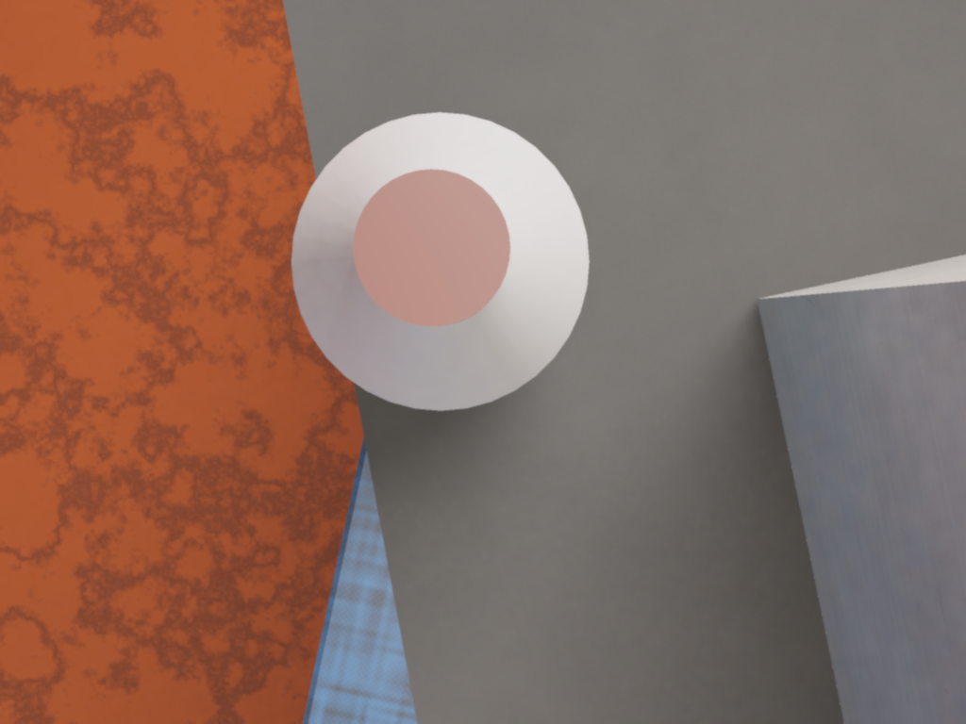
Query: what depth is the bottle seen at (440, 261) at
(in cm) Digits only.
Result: 24.6
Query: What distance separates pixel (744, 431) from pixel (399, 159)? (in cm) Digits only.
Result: 19.9
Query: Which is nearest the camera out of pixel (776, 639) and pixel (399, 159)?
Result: pixel (399, 159)
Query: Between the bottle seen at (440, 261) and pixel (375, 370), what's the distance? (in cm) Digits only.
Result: 5.4
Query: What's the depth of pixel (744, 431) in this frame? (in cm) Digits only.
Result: 43.6
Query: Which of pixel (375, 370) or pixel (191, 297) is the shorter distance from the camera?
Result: pixel (375, 370)
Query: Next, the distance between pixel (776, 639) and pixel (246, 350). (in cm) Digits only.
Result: 80.5
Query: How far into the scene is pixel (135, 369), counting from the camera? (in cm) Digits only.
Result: 117.2
